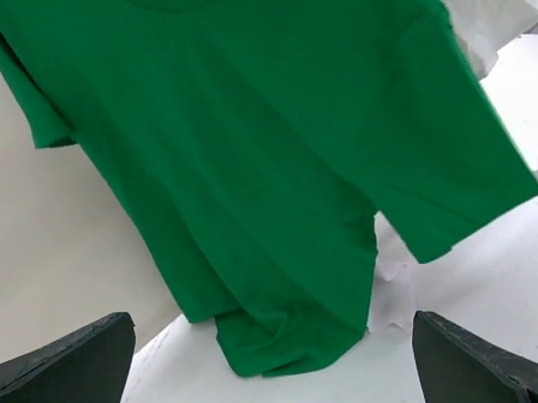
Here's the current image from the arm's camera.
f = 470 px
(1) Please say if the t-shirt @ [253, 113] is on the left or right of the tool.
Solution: Left
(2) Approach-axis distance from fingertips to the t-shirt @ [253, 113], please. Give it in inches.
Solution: 12.5 in
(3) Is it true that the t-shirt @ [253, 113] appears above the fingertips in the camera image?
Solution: Yes
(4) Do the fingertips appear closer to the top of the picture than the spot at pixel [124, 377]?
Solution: Yes
